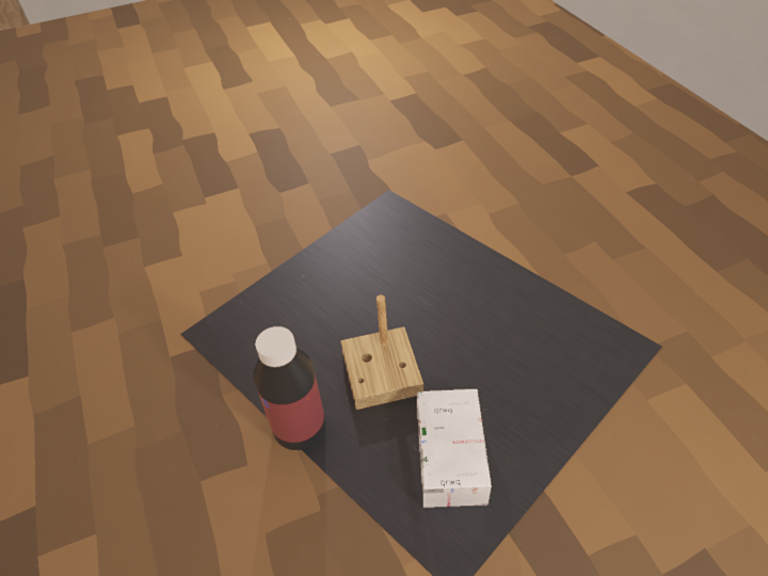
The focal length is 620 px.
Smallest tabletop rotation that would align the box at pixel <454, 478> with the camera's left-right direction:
89°
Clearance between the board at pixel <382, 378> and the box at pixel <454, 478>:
1.8 cm
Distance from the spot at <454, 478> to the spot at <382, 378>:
12.8 cm
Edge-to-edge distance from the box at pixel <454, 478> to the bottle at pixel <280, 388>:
8.7 cm
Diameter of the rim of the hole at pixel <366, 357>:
1.1 cm
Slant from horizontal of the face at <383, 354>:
0°
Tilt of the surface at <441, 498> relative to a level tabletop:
90°
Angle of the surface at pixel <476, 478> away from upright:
90°
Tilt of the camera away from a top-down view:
43°
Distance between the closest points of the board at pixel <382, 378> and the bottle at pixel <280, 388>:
3.1 cm
